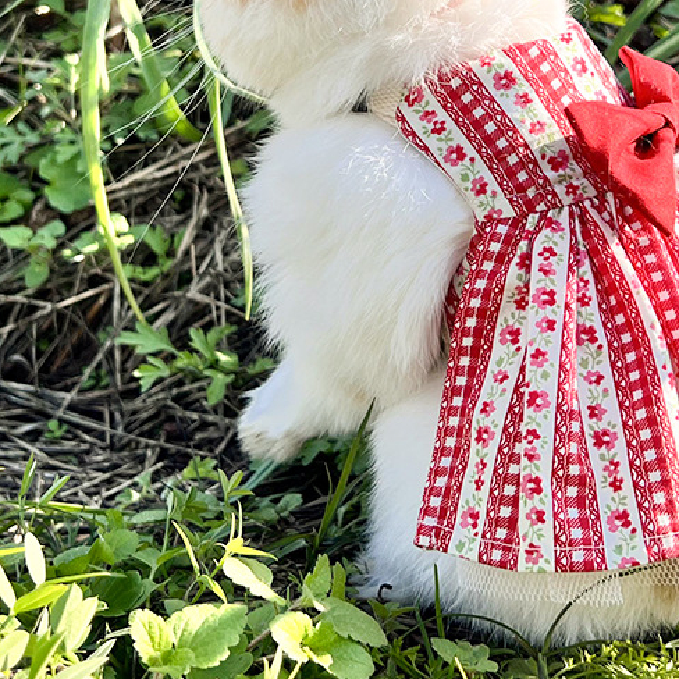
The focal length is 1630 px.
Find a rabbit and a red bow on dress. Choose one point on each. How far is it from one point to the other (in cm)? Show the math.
Rabbit: at (390, 231), depth: about 39.9 cm
Red bow on dress: at (644, 137), depth: about 41.3 cm
Gap across the image: about 6.8 cm
Depth gap = 41.3 - 39.9 = 1.4 cm
Total distance = sqrt(gap across the image^2 + depth gap^2) = sqrt(6.8^2 + 1.4^2) = 6.9 cm
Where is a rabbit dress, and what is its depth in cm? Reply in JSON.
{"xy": [633, 326], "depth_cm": 39.9}
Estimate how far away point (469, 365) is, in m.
0.401
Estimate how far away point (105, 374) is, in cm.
54.3
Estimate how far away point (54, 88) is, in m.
0.588
